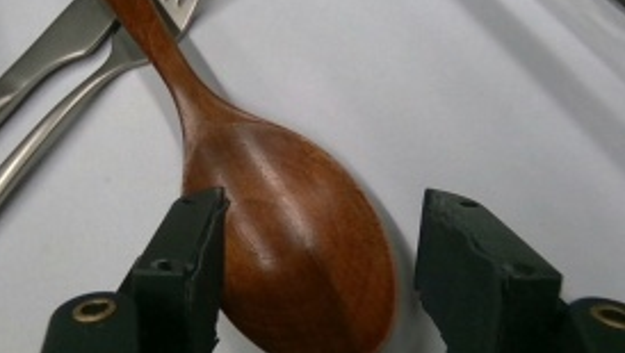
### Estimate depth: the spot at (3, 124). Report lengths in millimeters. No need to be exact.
148 mm

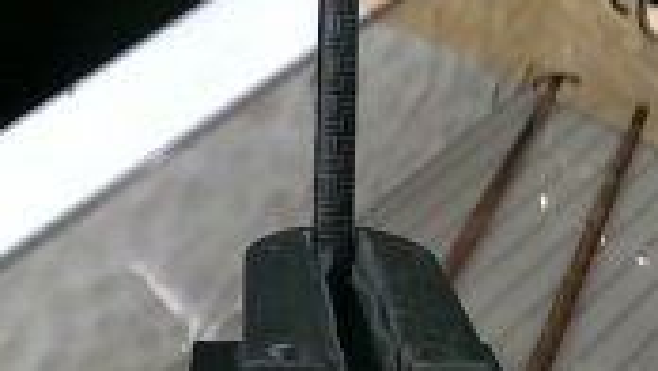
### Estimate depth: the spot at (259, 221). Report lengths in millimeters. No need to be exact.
259 mm

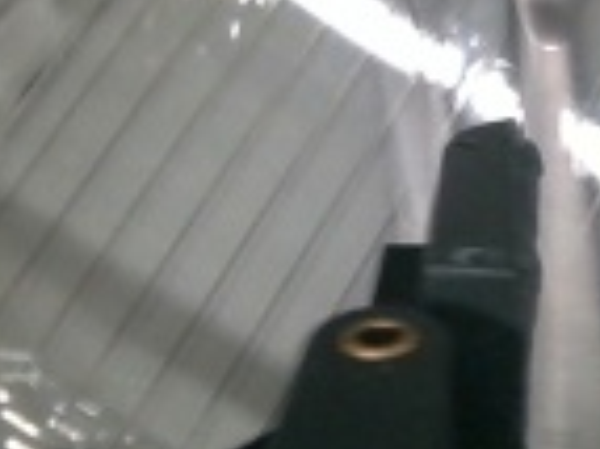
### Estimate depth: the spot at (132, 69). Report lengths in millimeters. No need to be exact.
176 mm

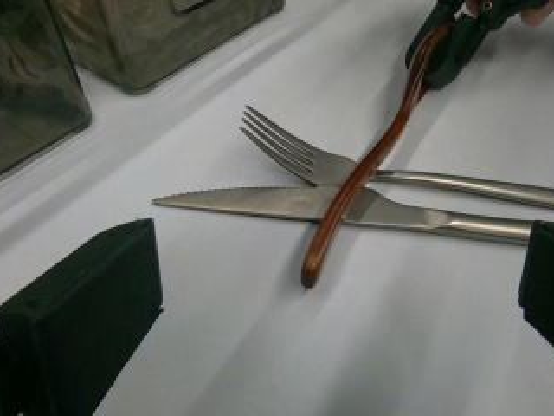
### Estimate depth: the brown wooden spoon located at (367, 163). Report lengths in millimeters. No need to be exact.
177 mm

